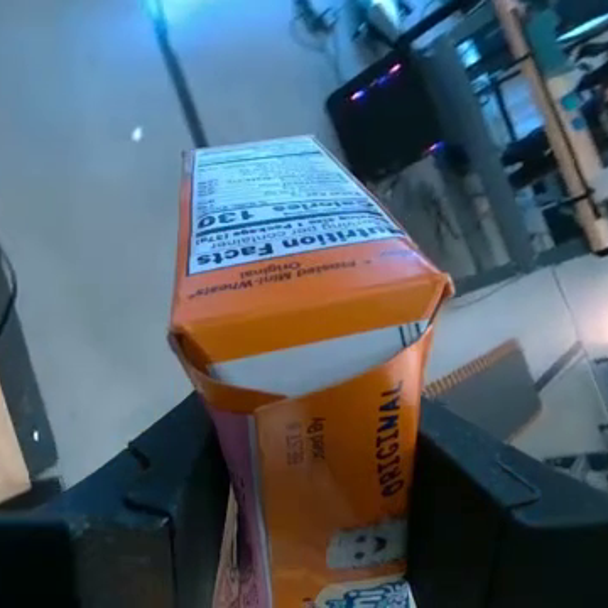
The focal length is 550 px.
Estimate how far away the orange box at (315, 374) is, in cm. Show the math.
Real span: about 3.0 cm
Endpoints: (183, 364), (420, 382)
Span in pixels = sqrt((420 - 183)^2 + (382 - 364)^2) = 238 px
Distance from the camera = focal length * real span / span in pixels = 550 * 3.0 / 238 = 6.9 cm
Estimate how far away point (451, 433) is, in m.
0.078
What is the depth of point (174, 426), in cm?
8.2
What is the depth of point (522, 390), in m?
3.343
